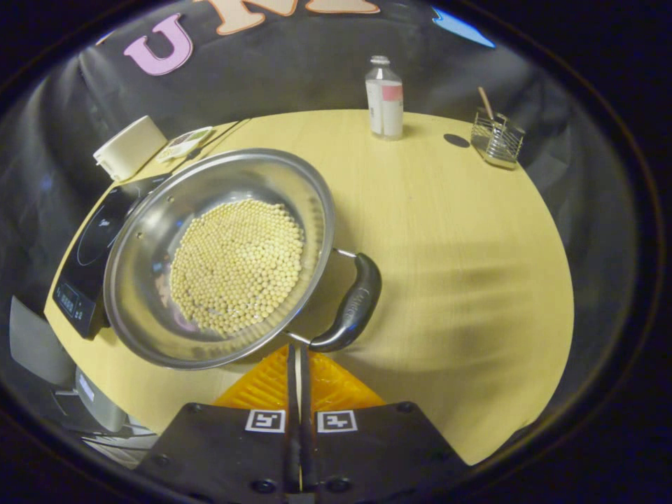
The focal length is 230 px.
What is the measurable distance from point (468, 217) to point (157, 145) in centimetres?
80.9

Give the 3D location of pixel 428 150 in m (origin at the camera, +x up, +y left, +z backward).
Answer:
(0.203, -0.173, -0.342)

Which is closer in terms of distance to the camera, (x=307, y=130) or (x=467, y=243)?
(x=467, y=243)

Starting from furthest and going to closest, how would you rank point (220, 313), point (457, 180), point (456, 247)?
1. point (457, 180)
2. point (456, 247)
3. point (220, 313)

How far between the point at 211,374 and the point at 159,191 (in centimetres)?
26.7

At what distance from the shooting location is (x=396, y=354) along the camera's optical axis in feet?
0.60

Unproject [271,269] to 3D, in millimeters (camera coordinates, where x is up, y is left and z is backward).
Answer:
(-20, 66, -222)

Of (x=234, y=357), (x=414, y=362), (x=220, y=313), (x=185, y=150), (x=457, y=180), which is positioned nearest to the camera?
(x=234, y=357)

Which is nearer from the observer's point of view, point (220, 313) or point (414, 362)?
point (414, 362)

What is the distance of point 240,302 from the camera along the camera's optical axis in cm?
20.4

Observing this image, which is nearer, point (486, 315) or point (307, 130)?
point (486, 315)

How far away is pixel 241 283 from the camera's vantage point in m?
0.21

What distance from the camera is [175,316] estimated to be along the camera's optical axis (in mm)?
190

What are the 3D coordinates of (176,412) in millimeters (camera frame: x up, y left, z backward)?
(-207, 166, -138)

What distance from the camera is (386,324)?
199mm

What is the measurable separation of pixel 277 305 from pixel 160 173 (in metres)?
0.49

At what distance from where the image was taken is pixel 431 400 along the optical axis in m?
0.15

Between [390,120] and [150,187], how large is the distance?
435 mm

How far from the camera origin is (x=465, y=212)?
26.5 cm

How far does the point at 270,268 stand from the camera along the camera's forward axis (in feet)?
0.73

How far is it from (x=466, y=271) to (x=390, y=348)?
12.7cm

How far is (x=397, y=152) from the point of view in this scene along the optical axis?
1.125 ft

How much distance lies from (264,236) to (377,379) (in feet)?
0.67
